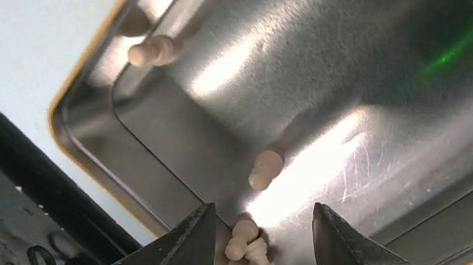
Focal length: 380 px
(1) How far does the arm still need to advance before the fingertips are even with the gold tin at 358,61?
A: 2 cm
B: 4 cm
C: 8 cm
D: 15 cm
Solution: C
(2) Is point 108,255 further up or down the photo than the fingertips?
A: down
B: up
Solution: A
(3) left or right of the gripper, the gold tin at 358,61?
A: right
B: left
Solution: A
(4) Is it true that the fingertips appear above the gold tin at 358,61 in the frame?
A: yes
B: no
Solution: B
